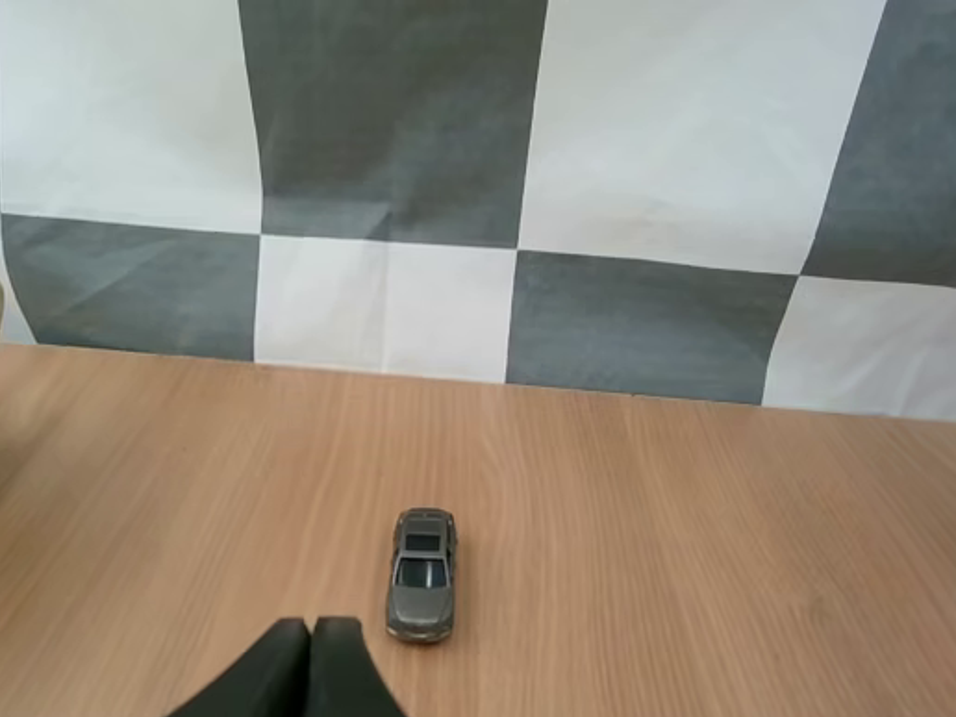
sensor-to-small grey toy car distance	26.7 cm
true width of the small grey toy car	2.5 cm
